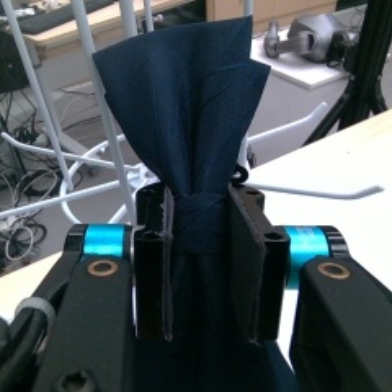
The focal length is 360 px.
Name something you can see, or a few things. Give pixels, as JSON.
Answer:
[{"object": "prong", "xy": [320, 193]}, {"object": "navy tie", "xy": [188, 123]}]

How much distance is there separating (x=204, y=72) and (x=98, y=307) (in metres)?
0.072

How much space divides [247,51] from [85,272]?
7.7cm

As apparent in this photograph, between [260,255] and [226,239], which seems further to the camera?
[226,239]

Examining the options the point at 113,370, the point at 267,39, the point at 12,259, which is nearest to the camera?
the point at 113,370

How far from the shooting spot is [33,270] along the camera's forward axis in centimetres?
42.0

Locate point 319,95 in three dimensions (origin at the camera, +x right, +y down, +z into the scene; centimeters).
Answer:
(70.3, -57.9, 210.8)

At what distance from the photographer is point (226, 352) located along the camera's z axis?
0.095m

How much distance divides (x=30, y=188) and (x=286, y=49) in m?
1.822

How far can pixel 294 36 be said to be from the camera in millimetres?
2288

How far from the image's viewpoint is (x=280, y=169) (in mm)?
533

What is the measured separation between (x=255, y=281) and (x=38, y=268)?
40.6 cm

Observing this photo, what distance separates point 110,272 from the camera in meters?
0.070

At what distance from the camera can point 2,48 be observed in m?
2.209

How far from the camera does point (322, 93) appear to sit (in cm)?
211.6

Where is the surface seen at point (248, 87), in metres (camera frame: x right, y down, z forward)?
(0.015, -0.032, 0.104)

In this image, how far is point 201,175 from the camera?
10.5cm

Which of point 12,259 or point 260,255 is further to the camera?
point 12,259
